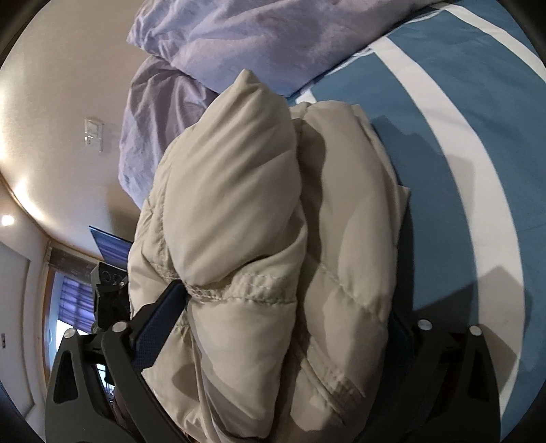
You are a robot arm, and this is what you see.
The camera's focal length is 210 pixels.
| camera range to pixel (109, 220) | 1.145 metres |
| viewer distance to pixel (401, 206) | 0.106 metres |
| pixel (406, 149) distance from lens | 0.118 metres |
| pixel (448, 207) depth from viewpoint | 0.086 metres |
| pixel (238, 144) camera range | 0.082 metres |
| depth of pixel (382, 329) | 0.073 metres |
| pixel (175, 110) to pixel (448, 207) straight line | 0.478 metres |
